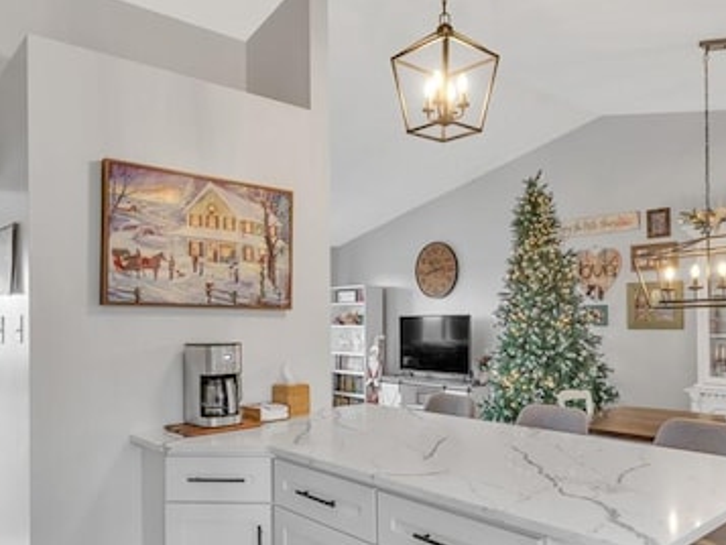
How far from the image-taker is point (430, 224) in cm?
755

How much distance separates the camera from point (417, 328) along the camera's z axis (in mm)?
7497

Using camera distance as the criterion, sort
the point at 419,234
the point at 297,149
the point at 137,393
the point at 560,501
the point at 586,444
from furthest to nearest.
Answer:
the point at 419,234 → the point at 297,149 → the point at 137,393 → the point at 586,444 → the point at 560,501

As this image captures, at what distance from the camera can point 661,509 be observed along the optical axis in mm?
1451

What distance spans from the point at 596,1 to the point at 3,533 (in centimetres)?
373

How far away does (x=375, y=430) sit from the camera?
257 cm

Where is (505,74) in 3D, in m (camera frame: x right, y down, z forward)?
(1.09, -1.50, 4.80)

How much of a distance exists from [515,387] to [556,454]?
2934mm

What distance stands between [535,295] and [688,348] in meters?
1.62

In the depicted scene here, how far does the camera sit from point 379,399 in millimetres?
7863

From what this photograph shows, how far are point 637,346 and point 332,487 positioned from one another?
456 cm

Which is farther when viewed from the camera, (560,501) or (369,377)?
(369,377)

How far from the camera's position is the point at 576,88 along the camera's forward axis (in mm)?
4861

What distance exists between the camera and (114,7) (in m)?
3.28

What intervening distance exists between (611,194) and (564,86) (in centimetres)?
156

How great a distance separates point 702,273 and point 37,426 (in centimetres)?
514

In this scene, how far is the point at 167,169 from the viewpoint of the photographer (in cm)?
281

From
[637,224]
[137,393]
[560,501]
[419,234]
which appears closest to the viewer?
[560,501]

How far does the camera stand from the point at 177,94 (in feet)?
9.49

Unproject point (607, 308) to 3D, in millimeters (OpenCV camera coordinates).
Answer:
(2397, 356, 5960)

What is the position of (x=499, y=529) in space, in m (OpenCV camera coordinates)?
(0.34, 0.64, 1.48)

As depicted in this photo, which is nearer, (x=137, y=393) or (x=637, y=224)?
(x=137, y=393)

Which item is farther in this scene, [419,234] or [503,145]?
[419,234]
